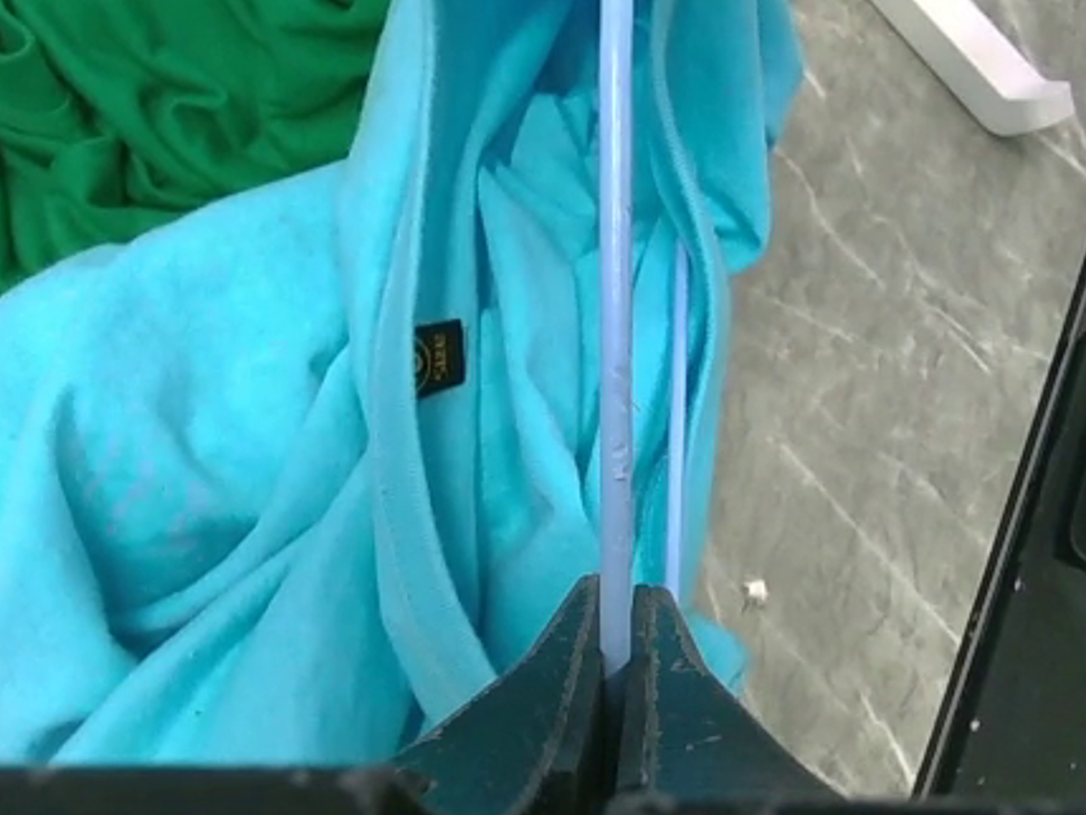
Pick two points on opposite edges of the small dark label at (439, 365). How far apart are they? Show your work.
True size ≈ 1.5 cm
Endpoints: (437, 323), (441, 391)
Size in the image = √((441 - 437)² + (391 - 323)²) = 68 px
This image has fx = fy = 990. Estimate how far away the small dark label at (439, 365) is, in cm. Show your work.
Distance = focal length · true size / size in the image = 990 · 1.5 / 68 = 21.8 cm
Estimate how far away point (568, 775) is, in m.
0.08
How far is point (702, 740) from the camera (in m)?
0.09
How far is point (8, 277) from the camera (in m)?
0.28
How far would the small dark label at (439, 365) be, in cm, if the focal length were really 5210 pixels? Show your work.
Distance = focal length · true size / size in the image = 5210 · 1.5 / 68 = 114.9 cm
